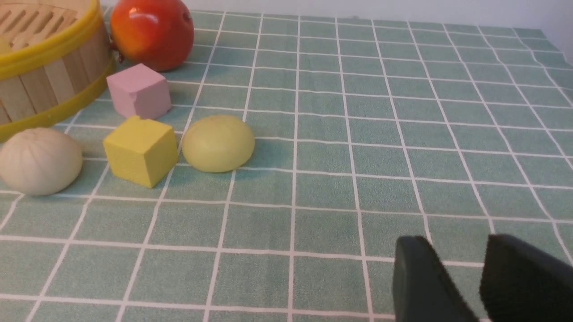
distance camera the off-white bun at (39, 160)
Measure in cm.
27.5 centimetres.

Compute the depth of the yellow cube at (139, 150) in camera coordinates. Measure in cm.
28.4 centimetres.

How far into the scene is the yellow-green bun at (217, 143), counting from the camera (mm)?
302 millimetres.

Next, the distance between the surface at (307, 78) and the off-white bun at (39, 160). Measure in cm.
26.7 centimetres.

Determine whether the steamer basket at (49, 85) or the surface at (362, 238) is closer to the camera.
The surface at (362, 238).

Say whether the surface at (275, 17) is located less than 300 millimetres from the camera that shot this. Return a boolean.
False

